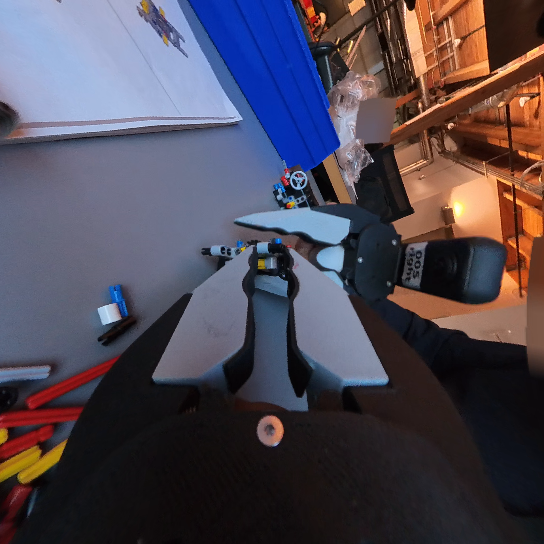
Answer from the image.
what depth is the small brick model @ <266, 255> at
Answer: 0.149 m
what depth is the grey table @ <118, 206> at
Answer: 0.126 m
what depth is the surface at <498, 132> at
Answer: 4.268 m
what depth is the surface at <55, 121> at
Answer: 0.108 m
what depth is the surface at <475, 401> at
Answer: 0.276 m
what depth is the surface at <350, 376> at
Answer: 0.065 m
